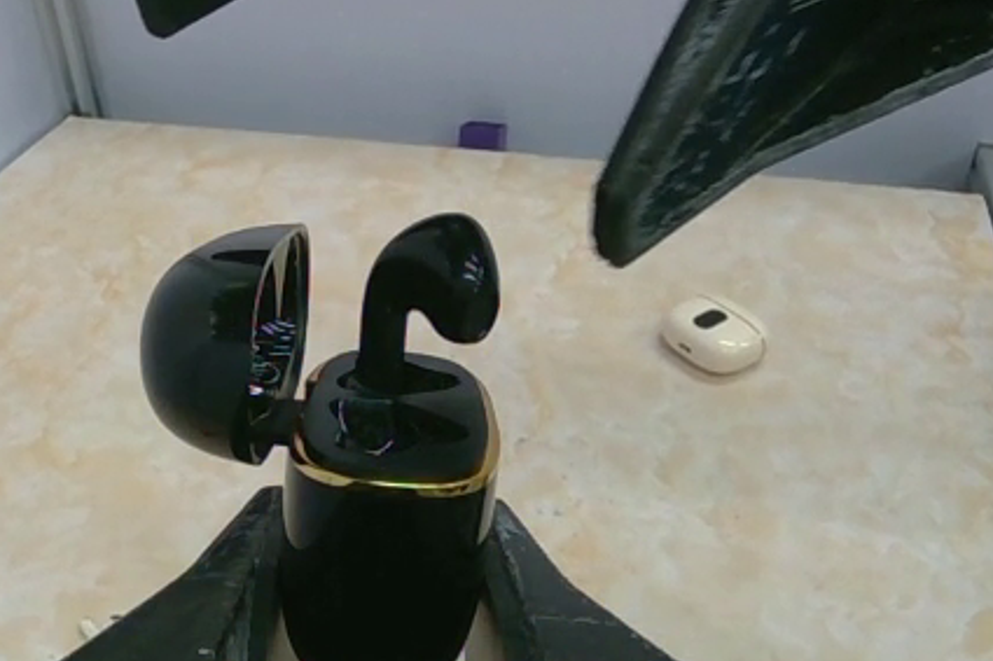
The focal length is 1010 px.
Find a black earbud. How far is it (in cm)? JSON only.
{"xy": [433, 274], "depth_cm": 13.2}
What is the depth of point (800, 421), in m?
0.51
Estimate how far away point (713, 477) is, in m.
0.48
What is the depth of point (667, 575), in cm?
43.7
